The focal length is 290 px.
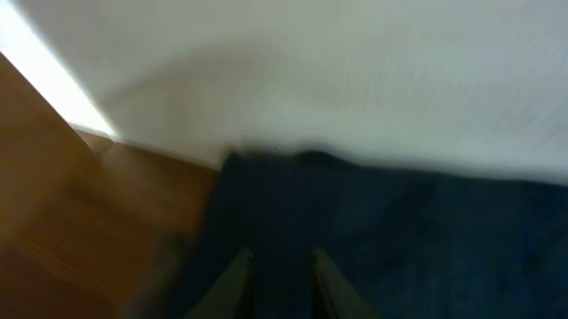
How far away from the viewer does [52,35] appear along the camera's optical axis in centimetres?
24.5

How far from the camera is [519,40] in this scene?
130 mm

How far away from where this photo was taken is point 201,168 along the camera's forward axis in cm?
33.1

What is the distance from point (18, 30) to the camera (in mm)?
250

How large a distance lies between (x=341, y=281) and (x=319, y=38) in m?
0.134

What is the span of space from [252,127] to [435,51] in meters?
0.144

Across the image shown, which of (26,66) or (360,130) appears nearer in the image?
(360,130)

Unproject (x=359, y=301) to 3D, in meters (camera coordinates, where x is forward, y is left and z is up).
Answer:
(0.061, -0.016, -0.030)

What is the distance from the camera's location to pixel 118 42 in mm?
226

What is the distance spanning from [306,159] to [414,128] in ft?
0.299

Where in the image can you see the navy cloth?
[427,239]

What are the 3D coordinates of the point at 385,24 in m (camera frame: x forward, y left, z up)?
(0.142, -0.050, 0.067)

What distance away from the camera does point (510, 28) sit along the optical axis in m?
0.127

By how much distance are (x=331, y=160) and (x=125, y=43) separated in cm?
18.8

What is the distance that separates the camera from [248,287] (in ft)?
0.272

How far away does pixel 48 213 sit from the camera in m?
0.314

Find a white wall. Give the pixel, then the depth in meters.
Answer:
[355,80], 0.171 meters

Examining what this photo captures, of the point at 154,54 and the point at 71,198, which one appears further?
the point at 71,198
